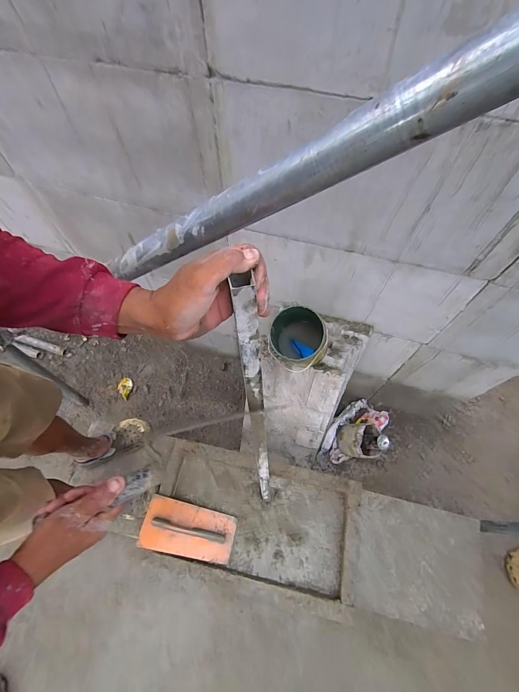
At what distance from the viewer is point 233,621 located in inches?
49.29

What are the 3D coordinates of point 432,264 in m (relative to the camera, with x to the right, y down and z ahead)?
(0.455, -0.215, 0.791)

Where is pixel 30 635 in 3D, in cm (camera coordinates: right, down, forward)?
(-96.3, 121.4, 126.3)

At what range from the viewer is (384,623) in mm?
1258

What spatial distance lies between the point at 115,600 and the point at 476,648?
59.62 inches

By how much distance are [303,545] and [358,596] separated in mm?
228

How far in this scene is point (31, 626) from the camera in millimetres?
1272

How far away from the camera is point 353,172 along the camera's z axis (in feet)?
0.900

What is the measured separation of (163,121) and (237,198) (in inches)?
21.13

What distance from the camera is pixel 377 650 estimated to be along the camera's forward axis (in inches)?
47.64

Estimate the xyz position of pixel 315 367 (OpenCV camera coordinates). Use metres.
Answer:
(0.199, 0.077, 1.071)

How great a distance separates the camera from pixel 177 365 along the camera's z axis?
1783mm

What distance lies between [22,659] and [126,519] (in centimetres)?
87.7

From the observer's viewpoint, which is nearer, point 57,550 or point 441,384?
point 57,550

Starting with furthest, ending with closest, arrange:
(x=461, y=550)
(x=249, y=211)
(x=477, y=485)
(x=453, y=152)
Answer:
(x=477, y=485)
(x=461, y=550)
(x=453, y=152)
(x=249, y=211)

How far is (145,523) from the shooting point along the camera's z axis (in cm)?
100.4

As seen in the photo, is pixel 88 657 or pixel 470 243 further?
pixel 88 657

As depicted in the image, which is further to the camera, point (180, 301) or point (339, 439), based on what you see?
point (339, 439)

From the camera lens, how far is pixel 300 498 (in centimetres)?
108.4

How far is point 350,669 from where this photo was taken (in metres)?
1.186

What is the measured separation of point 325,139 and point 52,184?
1.098 m

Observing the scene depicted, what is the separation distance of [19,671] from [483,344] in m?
2.178

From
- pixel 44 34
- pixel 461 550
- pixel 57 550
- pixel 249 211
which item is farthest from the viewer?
pixel 461 550
